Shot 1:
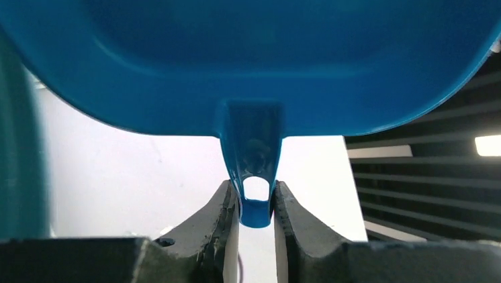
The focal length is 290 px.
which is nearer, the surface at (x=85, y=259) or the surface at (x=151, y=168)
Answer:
The surface at (x=85, y=259)
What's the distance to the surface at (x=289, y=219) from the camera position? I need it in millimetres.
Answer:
~89 mm
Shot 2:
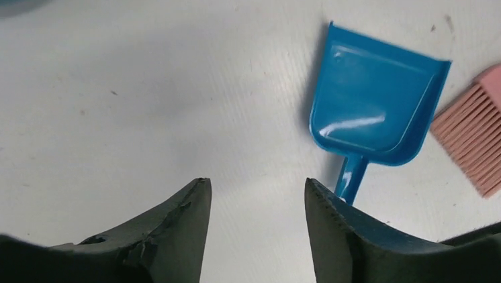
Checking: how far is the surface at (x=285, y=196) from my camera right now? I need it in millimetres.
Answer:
~302 mm
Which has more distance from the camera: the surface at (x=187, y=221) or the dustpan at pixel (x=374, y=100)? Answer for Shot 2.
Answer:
The dustpan at pixel (x=374, y=100)
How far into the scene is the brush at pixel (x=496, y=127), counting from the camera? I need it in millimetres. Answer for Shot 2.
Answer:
~289 mm
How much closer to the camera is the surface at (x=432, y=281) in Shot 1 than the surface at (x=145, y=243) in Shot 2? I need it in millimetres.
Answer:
40 mm
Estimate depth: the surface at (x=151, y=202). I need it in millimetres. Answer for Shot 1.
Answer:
~692 mm
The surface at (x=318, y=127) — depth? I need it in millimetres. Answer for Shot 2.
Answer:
~284 mm
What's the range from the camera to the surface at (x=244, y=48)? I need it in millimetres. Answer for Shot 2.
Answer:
~266 mm
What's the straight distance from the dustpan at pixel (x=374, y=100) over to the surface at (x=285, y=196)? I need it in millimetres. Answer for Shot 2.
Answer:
~131 mm
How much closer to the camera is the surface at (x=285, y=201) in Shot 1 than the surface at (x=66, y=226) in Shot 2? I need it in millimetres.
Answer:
197 mm
